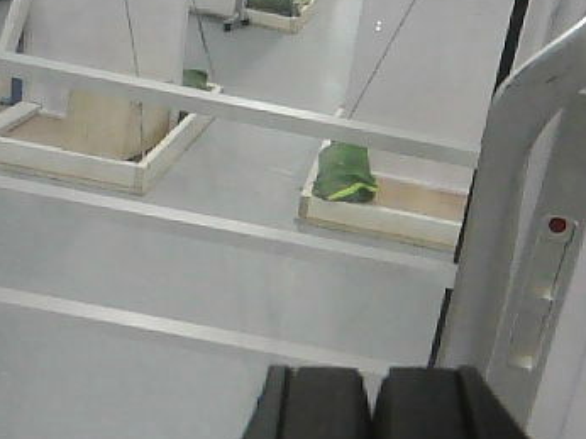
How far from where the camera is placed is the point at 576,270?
41.4 centimetres

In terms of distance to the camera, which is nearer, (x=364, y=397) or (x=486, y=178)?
(x=364, y=397)

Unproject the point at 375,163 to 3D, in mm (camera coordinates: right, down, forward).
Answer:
(42, -29, 423)

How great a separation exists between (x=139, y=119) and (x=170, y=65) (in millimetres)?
33

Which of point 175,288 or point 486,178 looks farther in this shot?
point 175,288

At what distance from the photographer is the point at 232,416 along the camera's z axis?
19.49 inches

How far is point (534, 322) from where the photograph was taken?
424 millimetres

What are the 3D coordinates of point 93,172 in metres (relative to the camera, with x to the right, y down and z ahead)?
(-0.103, -0.025, 0.450)

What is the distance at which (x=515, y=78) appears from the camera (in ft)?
1.121

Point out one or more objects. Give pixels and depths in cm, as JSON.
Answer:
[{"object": "green bag", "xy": [348, 178], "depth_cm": 42.9}, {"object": "lock plate", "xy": [551, 285], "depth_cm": 41.7}, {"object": "handle", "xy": [561, 97], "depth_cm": 33.9}]

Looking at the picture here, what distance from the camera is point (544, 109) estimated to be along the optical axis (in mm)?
341

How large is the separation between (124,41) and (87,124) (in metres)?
0.048

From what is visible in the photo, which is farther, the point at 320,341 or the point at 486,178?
the point at 320,341

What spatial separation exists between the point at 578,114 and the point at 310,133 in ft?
0.429

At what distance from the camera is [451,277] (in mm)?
438

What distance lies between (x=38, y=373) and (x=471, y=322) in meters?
0.261

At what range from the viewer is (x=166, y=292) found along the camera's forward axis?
0.469m

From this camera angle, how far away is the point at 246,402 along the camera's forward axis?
1.612 feet
